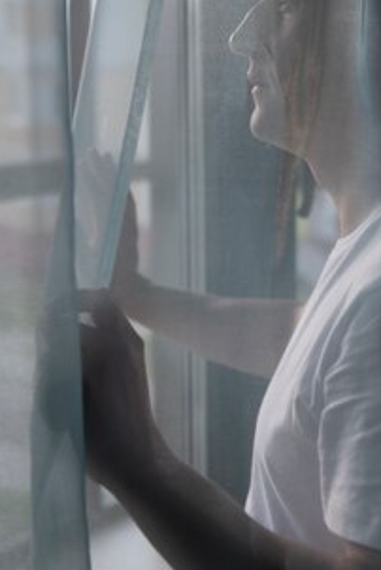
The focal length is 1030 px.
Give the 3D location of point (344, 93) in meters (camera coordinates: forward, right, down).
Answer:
(0.69, 0.10, -0.13)

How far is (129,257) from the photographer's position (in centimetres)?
66

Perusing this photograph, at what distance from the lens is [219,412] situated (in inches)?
29.1

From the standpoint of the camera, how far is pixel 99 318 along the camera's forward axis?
24.3 inches

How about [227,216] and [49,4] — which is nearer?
[49,4]

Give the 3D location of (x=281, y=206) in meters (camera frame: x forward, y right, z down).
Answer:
(0.71, 0.06, -0.05)

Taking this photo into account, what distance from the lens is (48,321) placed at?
0.57 meters

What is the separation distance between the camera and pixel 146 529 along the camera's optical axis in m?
0.64

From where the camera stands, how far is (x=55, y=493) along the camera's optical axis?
584mm

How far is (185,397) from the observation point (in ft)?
2.35

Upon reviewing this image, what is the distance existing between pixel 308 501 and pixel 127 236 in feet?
0.71

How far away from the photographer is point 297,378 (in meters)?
0.70

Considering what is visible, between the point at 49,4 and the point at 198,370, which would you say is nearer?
the point at 49,4

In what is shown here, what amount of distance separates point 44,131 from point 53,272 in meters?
0.08

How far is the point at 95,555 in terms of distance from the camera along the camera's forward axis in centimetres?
70

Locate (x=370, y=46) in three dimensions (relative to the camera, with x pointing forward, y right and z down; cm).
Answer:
(68, 12, -16)

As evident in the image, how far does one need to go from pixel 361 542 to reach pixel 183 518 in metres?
0.11

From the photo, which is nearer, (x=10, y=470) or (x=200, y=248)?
(x=10, y=470)

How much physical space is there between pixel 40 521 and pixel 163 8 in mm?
312

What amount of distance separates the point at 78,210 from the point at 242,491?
0.26 meters
